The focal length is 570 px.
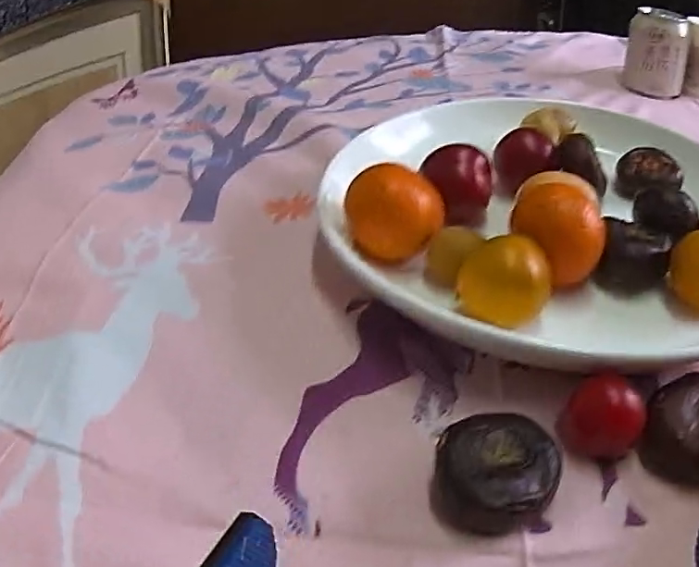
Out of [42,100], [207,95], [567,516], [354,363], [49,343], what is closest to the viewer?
[567,516]

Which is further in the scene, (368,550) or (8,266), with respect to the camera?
(8,266)

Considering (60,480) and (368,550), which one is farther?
(60,480)

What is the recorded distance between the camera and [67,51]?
111.0cm

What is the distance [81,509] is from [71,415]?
50 millimetres

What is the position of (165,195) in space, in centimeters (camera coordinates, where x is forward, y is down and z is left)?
(38.0, -6.3, 12.9)

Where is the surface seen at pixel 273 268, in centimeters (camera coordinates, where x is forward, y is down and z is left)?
(29.3, -0.8, 3.9)

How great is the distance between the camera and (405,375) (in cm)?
22.8

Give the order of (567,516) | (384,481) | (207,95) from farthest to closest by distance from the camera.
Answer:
(207,95), (384,481), (567,516)

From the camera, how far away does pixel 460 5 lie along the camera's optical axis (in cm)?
116.7

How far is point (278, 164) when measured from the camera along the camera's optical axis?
0.398 metres

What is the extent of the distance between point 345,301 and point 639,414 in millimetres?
141

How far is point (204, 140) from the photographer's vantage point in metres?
0.455

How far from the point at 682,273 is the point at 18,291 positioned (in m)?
0.358

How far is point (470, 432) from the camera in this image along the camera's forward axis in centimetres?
17.6

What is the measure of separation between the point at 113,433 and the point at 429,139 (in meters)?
0.254

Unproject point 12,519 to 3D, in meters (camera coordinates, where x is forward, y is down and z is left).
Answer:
(0.180, 0.082, 0.137)

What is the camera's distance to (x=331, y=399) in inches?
8.70

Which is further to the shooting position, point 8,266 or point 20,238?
point 20,238

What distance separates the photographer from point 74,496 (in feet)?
0.622

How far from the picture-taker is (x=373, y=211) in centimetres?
25.4

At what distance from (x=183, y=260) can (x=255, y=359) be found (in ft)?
0.305

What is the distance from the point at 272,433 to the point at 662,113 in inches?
18.16
